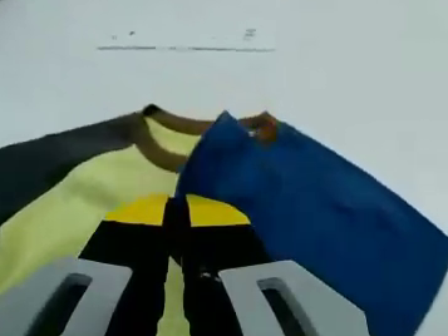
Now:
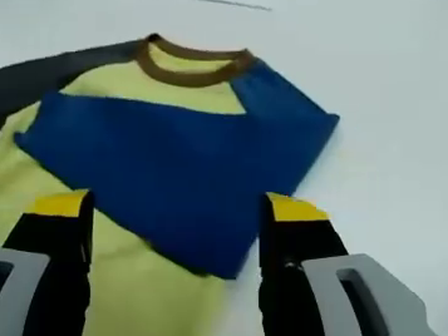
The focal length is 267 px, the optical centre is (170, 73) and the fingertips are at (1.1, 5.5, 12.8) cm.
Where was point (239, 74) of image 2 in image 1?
[263, 147]
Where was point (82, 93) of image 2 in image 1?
[78, 192]
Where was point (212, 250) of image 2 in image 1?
out of view
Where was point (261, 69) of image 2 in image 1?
[290, 137]
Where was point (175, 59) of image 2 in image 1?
[182, 137]
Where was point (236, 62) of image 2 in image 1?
[258, 132]
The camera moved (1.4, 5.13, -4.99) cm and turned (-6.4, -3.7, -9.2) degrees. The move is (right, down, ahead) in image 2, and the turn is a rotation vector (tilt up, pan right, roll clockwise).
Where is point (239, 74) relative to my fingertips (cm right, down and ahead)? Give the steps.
Same point in image 1: (263, 147)
Lens distortion: too large to triangulate
Estimated depth: about 26.4 cm
Right of the camera = (x - centre x) * depth / focal length = (239 - 170) * 26.4 / 267 = 6.8 cm
Down from the camera = (y - centre y) * depth / focal length = (74 - 73) * 26.4 / 267 = 0.1 cm
From the fingertips = (right, down, depth) - fingertips = (6.8, 0.1, 26.4) - (1.1, 5.5, 12.8) = (5.7, -5.4, 13.6) cm
Between the fingers? no
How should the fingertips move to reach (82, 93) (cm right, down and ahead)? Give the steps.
Same point in image 1: (78, 192)
Lens distortion: too large to triangulate
Estimated depth: about 29.8 cm
Right of the camera: about -10.3 cm
Down from the camera: about 2.3 cm
From the fingertips = (right, down, depth) - fingertips = (-10.3, 2.3, 29.8) - (1.1, 5.5, 12.8) = (-11.4, -3.2, 17.0) cm
Between the fingers? no
